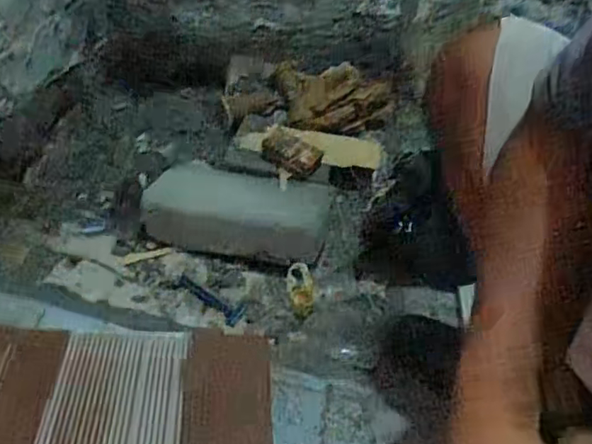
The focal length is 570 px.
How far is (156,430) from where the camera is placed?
644 millimetres

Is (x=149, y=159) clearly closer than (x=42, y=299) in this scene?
No

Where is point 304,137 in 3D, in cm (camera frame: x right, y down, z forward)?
(1.3, -15.9, 107.7)

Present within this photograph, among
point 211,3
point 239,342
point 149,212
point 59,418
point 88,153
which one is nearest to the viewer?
point 59,418

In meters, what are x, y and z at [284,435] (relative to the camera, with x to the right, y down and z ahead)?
(-0.017, 0.252, 0.677)

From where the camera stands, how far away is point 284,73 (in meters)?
1.279

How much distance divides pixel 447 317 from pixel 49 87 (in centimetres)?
78.7

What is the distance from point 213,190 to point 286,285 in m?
0.245

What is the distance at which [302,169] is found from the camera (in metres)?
1.052

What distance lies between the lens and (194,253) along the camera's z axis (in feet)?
3.049

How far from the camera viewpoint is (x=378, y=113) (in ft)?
3.913

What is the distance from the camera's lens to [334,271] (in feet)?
3.118

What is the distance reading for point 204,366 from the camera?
71.6 centimetres

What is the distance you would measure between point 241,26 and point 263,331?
745 mm

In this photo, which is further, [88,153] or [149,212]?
[88,153]

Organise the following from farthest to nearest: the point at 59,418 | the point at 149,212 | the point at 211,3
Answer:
the point at 211,3
the point at 149,212
the point at 59,418

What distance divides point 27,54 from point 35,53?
0.72 inches

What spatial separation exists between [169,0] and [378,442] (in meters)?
0.978

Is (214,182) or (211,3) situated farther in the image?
(211,3)

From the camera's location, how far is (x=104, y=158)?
1.081 m

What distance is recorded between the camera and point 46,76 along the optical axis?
0.984 metres

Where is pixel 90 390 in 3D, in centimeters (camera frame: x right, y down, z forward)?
(-24.9, 20.3, 66.5)

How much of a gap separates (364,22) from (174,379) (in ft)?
3.022
